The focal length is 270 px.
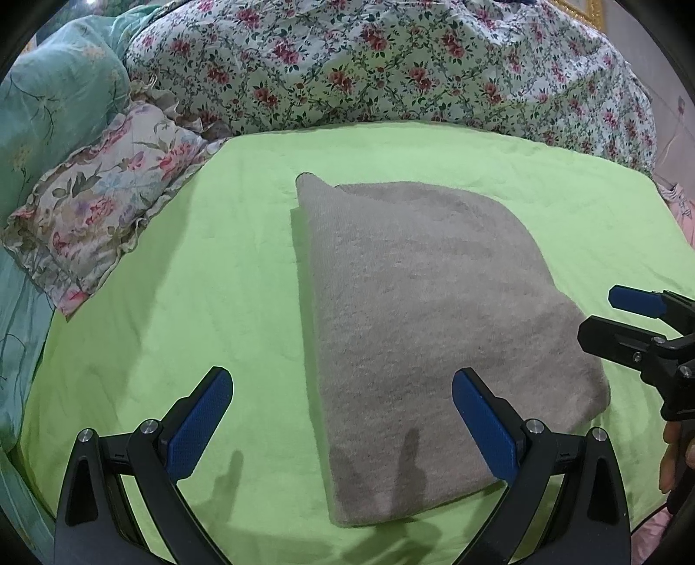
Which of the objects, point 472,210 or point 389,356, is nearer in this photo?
point 389,356

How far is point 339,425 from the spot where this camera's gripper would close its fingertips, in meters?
0.05

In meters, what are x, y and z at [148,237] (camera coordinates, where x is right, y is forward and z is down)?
(-0.306, 0.338, -0.084)

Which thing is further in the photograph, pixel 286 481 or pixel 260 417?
pixel 260 417

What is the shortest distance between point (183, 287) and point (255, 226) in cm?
11.8

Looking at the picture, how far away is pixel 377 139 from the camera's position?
0.40 m

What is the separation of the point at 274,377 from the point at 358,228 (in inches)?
5.60

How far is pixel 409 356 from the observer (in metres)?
0.16

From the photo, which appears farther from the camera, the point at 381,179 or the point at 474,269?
the point at 381,179

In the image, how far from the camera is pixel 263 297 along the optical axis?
0.857ft

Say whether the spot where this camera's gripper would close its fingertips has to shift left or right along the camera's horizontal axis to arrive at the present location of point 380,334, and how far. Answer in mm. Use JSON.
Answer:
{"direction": "right", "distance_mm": 25}

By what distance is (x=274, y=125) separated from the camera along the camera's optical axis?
1.487 ft

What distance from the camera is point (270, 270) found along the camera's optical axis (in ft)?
0.92

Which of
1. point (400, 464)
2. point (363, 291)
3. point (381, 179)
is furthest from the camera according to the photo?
point (381, 179)

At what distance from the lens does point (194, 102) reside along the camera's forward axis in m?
0.39

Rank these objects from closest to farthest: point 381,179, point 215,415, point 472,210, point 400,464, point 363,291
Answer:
point 215,415
point 400,464
point 363,291
point 472,210
point 381,179

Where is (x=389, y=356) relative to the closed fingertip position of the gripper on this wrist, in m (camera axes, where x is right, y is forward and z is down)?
(0.030, 0.031, 0.006)

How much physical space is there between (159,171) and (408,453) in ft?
1.69

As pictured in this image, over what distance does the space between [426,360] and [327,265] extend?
0.10 meters

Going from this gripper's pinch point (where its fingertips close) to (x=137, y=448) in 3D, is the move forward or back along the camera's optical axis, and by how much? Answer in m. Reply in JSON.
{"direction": "back", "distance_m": 0.080}

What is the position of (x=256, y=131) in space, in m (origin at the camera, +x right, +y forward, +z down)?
(-0.177, 0.461, -0.328)

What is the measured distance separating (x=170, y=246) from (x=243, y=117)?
0.31 m

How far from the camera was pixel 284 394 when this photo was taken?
0.667 feet

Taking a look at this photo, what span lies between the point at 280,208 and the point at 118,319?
0.27m

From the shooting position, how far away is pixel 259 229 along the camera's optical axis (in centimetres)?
31.7

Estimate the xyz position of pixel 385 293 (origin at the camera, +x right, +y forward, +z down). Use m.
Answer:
(0.029, 0.183, 0.002)

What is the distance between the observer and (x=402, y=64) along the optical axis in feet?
1.13
